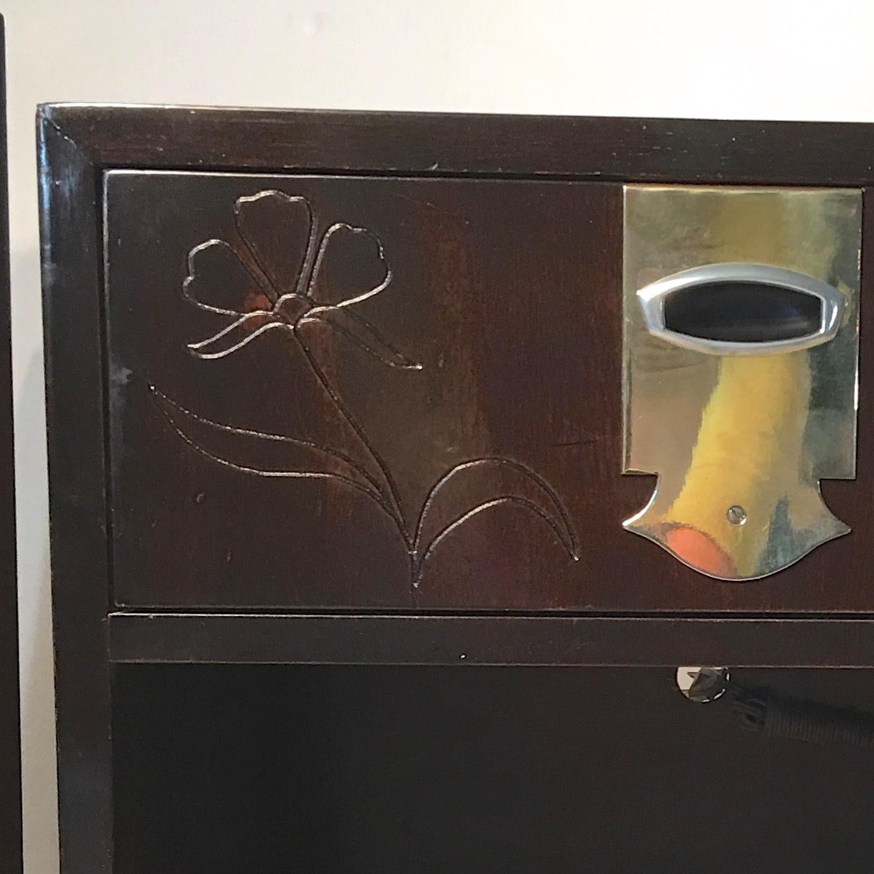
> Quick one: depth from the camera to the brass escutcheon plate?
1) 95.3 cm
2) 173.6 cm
1
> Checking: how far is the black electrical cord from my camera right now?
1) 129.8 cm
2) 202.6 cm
1
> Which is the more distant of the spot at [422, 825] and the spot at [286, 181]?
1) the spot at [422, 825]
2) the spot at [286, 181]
1
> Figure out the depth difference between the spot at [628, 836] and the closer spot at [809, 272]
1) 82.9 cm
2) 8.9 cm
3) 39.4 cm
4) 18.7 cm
3
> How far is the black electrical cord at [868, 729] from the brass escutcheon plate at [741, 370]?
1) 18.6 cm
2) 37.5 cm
2
